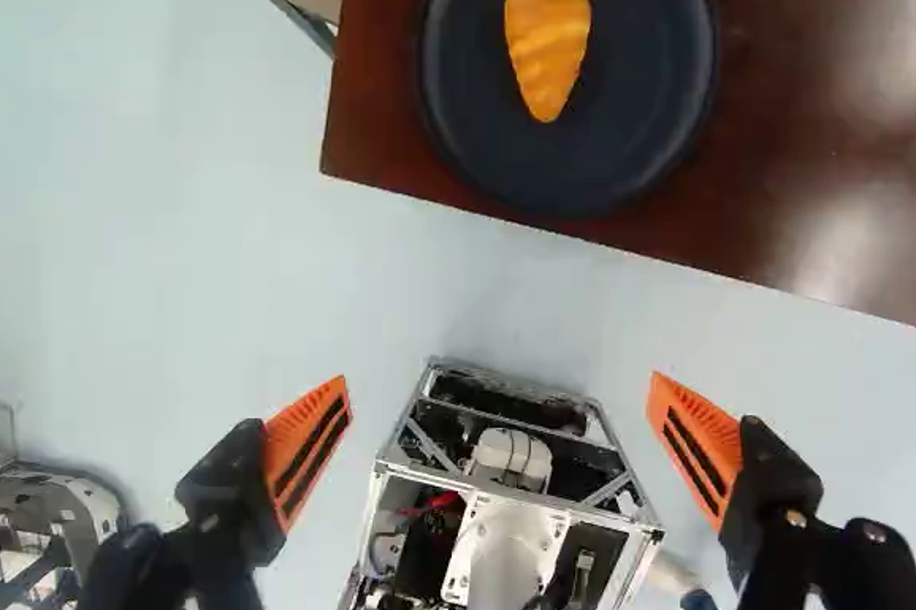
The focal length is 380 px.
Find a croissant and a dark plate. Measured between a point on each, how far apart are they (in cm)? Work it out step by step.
Croissant: pixel (549, 22), depth ≈ 29.2 cm
Dark plate: pixel (642, 102), depth ≈ 34.5 cm
Difference across the image ≈ 9.8 cm
Depth difference = 34.5 − 29.2 = 5.3 cm
Distance = √(difference across the image² + depth difference²) = √(9.8² + 5.3²) = 11.1 cm
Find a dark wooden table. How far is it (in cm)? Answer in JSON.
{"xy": [753, 149], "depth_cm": 35.6}
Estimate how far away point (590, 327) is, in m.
1.121
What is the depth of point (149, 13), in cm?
93.5
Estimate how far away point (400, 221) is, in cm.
105.0
